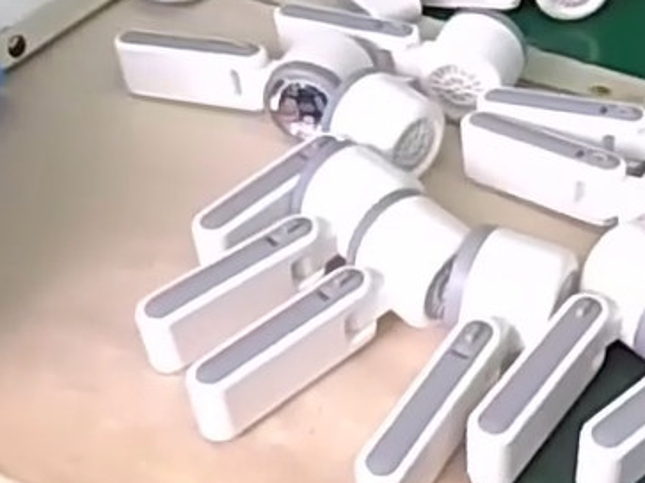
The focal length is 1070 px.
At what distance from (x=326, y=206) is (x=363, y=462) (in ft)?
0.55

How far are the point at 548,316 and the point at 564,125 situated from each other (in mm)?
170

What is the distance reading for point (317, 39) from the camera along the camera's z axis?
69.6 centimetres

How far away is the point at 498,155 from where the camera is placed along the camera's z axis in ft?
2.08

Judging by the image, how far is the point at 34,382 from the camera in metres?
0.55

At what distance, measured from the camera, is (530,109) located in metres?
0.65

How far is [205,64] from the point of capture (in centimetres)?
70.0

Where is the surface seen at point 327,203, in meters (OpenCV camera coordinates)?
(0.004, -0.020, 0.582)

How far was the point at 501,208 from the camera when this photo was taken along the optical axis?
2.112ft

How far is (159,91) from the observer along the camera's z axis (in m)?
0.72

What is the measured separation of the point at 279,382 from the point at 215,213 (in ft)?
0.36

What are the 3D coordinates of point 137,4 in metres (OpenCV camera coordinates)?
(-0.134, -0.176, 0.819)

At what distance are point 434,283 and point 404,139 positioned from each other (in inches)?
4.73

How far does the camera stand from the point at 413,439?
0.47m

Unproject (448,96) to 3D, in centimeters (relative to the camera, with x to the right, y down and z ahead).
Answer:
(8.1, -9.2, 67.7)

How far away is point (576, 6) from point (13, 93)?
1.318 ft

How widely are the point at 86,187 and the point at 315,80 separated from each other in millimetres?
221

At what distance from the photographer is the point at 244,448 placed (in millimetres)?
516
